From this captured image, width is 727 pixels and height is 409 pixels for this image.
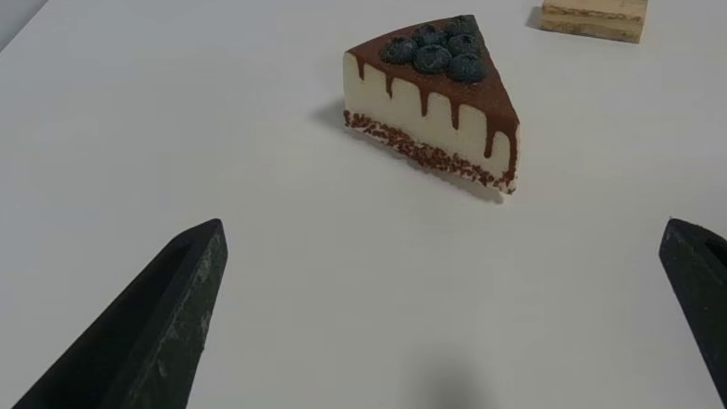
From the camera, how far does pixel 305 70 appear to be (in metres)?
0.343

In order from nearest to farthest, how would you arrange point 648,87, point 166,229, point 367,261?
1. point 367,261
2. point 166,229
3. point 648,87

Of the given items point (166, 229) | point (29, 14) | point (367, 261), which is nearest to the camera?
point (367, 261)

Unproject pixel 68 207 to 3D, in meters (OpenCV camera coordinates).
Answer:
(-0.128, 0.002, 0.265)

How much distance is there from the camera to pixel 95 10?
1.381 feet

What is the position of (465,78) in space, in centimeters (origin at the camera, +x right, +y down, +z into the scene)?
(4.2, -5.1, 24.4)

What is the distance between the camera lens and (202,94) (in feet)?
1.083

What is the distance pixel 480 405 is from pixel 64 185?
0.209 meters

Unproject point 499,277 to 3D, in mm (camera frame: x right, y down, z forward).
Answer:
(51, 27, 219)

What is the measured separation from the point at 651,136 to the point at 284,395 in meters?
0.207

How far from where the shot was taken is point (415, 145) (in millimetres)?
268

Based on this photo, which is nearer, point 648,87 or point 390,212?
point 390,212

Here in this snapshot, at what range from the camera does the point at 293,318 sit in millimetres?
211

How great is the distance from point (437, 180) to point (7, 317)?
17.6 cm

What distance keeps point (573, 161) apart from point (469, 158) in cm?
5.3

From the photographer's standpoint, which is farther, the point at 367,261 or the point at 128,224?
the point at 128,224

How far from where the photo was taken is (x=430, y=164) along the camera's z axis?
26.7cm

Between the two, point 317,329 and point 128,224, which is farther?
point 128,224

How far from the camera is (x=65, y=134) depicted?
0.308 m

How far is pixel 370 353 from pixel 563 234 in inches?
3.67

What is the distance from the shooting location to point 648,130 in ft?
0.925

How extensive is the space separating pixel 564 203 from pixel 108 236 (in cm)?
18.9

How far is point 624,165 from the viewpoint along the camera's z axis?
0.866ft
